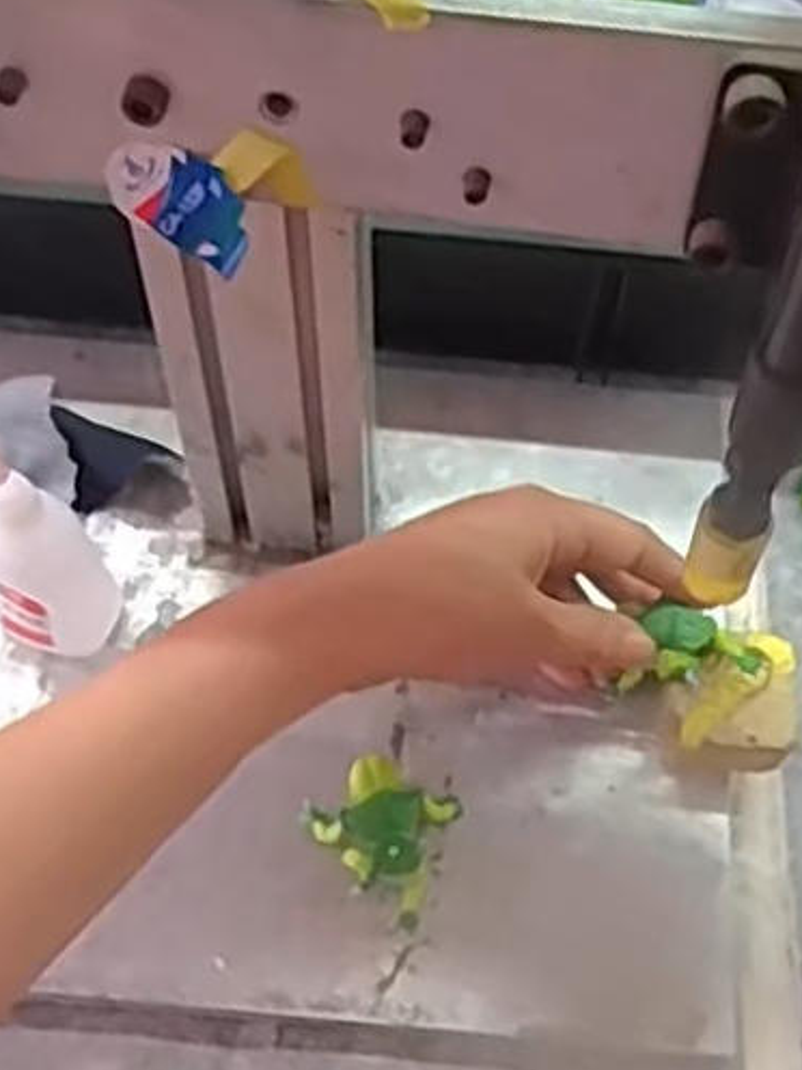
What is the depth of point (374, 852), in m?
0.409
